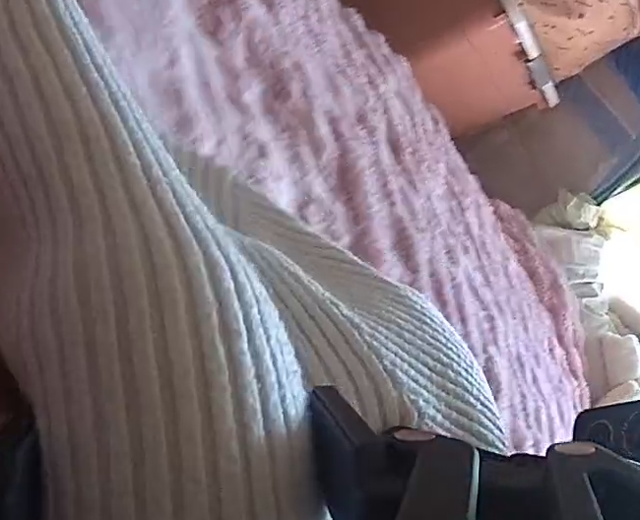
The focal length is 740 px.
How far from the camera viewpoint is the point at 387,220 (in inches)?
25.09

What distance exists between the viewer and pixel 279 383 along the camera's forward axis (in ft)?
0.43

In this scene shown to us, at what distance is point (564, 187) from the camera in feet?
5.60

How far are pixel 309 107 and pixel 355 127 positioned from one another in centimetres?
14.5

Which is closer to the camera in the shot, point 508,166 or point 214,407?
point 214,407

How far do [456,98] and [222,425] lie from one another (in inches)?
62.95

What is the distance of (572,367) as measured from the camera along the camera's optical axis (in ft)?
4.60

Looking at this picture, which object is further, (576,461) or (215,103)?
(215,103)

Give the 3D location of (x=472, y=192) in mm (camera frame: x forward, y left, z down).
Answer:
(1275, -269, -116)

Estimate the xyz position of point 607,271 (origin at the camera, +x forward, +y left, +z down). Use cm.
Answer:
(171.2, -70.7, 3.3)

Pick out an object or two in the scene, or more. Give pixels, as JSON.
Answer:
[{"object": "white ribbed knit garment", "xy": [119, 275]}]

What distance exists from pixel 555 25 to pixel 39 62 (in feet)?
4.92

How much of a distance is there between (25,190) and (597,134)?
1745mm

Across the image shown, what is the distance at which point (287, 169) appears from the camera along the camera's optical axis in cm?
45.4

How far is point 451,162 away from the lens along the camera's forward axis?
1212 millimetres

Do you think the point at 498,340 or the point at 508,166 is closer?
the point at 498,340

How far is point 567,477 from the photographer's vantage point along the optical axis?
0.301 ft

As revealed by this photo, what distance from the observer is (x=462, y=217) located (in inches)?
41.19
